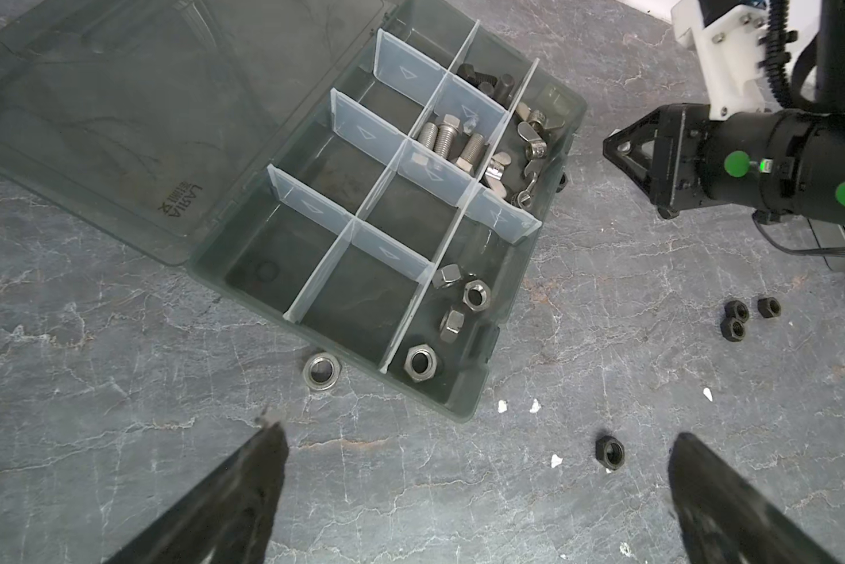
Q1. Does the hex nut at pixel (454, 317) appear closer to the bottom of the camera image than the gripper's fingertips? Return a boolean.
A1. False

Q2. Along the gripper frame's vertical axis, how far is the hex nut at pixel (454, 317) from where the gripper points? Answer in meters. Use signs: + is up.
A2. -0.101

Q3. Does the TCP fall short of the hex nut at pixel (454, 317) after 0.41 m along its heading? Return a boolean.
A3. False

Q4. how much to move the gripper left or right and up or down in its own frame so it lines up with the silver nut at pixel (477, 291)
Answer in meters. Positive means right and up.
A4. 0.004, -0.104

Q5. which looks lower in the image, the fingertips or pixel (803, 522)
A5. Pixel (803, 522)

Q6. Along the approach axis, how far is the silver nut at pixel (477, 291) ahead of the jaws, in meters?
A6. 0.209

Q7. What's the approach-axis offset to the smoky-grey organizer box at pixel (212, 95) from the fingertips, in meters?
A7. 0.262

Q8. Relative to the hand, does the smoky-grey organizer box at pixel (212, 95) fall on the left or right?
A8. left

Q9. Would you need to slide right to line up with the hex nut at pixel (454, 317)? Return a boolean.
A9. False

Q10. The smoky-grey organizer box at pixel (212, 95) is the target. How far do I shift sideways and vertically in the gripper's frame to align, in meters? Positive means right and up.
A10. -0.208, 0.039

